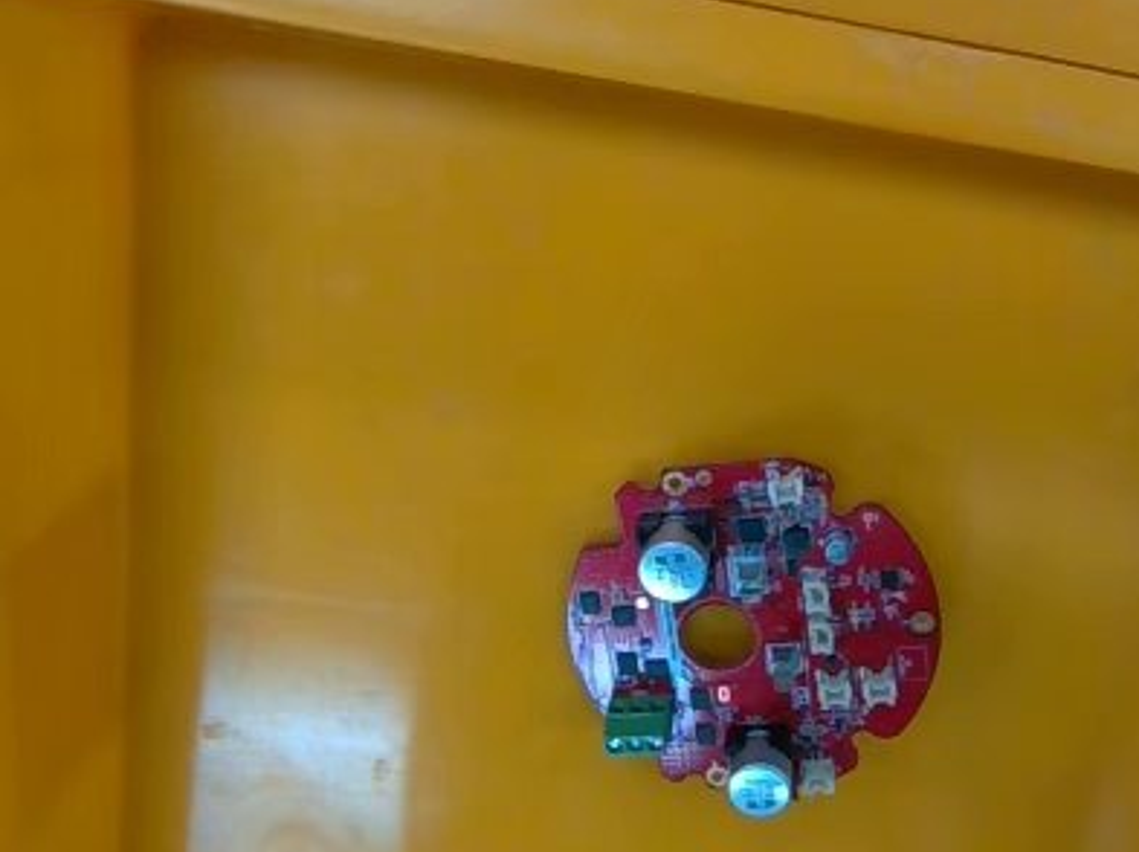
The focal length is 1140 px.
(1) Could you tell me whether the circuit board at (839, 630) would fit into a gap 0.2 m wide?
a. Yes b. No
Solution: a
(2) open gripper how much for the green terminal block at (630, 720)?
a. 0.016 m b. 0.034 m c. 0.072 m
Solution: a
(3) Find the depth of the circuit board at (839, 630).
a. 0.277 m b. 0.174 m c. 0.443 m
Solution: a
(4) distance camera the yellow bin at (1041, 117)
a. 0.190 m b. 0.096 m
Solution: a
